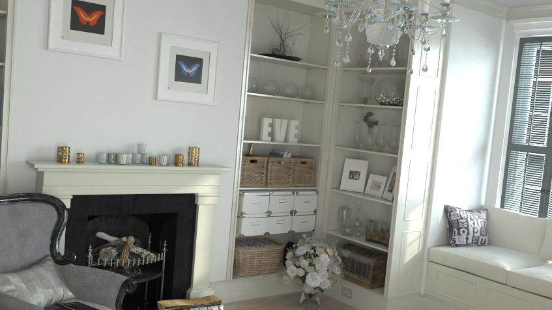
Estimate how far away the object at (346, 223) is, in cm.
541.2
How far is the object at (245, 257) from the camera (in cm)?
522.9
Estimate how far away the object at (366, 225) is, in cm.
552.8
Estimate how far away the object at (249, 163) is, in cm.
523.3
